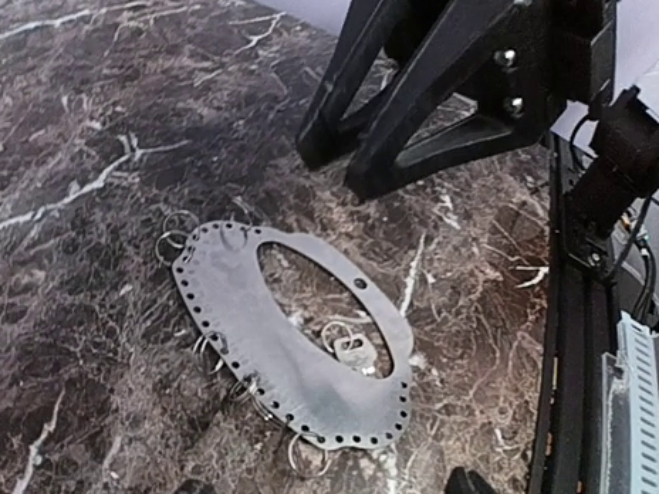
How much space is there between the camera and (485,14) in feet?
0.422

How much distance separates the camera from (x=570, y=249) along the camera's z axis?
423 millimetres

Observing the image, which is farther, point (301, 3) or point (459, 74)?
point (301, 3)

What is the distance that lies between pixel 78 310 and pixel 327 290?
14.8cm

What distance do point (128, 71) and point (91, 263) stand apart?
0.230 m

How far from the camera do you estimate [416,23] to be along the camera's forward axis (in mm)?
172

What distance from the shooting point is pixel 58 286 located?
9.37 inches

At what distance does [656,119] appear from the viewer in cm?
36.8

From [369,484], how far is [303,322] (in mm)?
100

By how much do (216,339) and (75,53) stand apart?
13.13 inches

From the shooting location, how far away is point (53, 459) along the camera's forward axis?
6.99 inches

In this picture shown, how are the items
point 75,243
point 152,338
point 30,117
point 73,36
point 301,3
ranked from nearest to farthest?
point 152,338 < point 75,243 < point 30,117 < point 73,36 < point 301,3

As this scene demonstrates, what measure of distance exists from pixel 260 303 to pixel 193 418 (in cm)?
7.9

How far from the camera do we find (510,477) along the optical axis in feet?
0.810

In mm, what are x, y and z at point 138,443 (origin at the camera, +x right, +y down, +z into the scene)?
(-87, 90, 199)

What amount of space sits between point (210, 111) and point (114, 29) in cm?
18.4

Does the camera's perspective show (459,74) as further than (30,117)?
No

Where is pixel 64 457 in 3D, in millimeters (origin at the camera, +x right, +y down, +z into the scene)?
(-117, 94, 180)

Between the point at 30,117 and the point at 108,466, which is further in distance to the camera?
the point at 30,117

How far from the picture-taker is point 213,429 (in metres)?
0.217

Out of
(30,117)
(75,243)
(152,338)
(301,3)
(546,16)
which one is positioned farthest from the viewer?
(301,3)

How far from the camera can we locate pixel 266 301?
0.276m

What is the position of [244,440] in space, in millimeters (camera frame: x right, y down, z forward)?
(-40, 93, 218)
